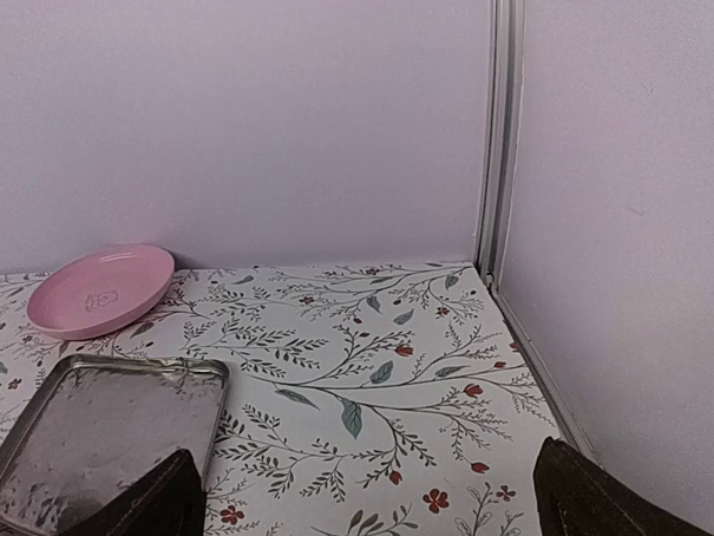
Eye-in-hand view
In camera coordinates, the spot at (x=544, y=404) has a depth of 0.281 m.
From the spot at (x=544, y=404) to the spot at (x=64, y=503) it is 0.364 m.
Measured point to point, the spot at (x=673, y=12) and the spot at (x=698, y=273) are 0.164 m apart.
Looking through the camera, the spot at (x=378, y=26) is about 0.390 m away.
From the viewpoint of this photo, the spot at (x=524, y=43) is 0.377 m away.
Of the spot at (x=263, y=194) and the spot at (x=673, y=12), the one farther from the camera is the spot at (x=263, y=194).
